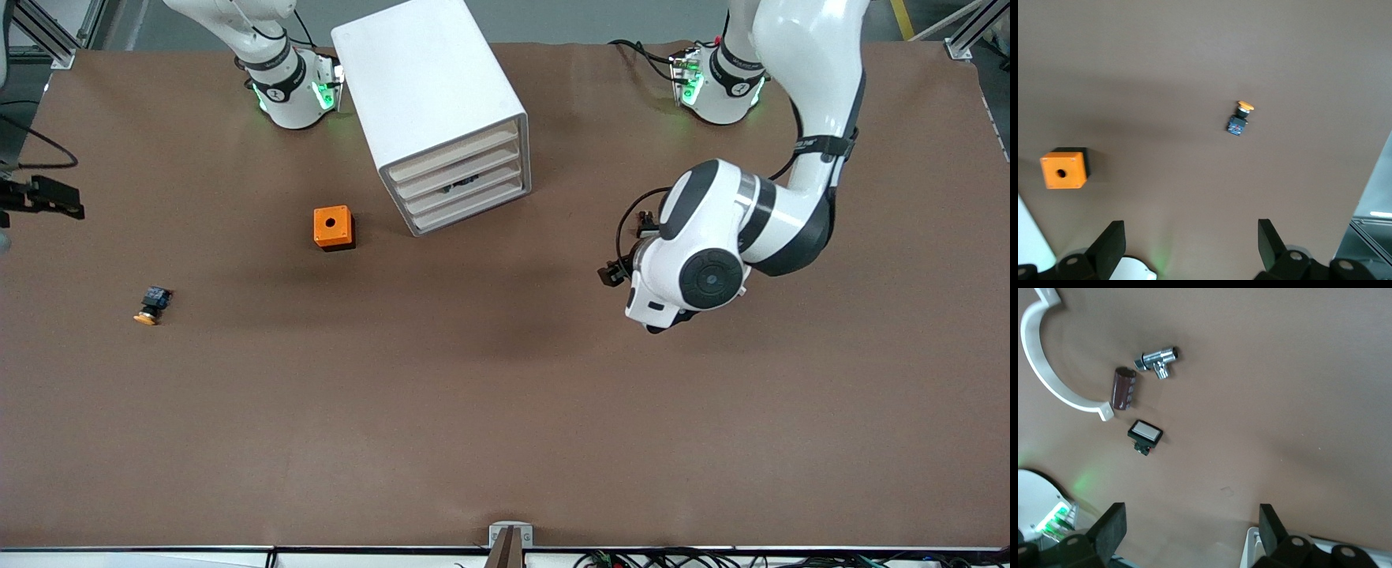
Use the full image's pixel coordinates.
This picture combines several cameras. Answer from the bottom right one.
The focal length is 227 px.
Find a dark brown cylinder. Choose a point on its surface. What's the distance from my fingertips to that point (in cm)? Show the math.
Where the fingertips would meet: pixel (1192, 515), depth ~ 16.4 cm
Dark brown cylinder: pixel (1123, 388), depth ~ 32.9 cm
Ahead = object depth - fingertip depth = 32.9 - 16.4 = 16.5 cm
Right of the fingertips ~ -11.1 cm
Down from the fingertips ~ -12.3 cm
Distance = sqrt(ahead**2 + right**2 + down**2) = sqrt(16.5**2 + (-11.1)**2 + (-12.3)**2) = 23.4 cm
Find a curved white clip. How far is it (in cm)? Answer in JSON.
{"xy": [1052, 375], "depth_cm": 36.9}
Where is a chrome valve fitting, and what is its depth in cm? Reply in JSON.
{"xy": [1158, 360], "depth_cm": 29.7}
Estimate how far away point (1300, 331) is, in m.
0.26
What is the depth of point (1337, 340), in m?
0.26
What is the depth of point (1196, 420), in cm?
35.9
